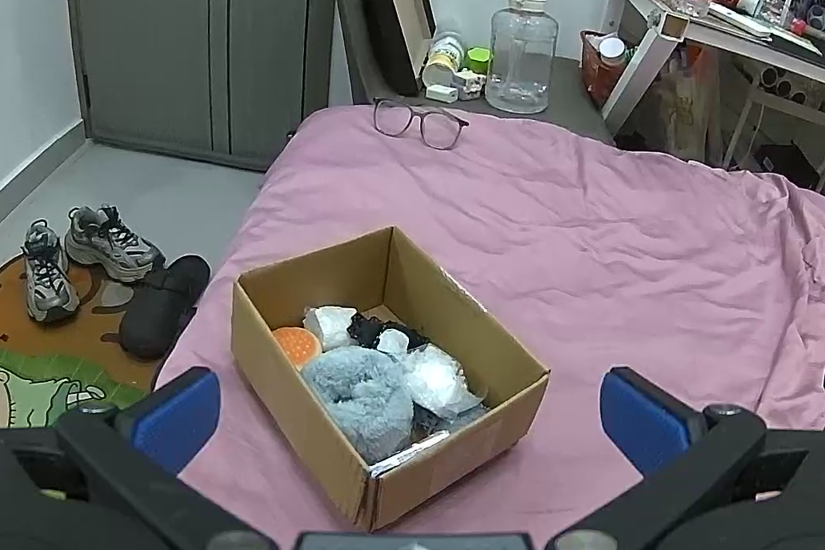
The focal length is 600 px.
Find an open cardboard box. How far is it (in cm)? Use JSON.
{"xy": [458, 439], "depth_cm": 36.5}
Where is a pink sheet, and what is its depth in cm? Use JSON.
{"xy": [618, 239], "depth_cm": 70.0}
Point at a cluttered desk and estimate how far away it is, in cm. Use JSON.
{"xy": [818, 15], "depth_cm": 102.0}
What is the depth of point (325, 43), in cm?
140.1
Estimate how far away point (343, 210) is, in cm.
69.1
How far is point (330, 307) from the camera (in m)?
0.528
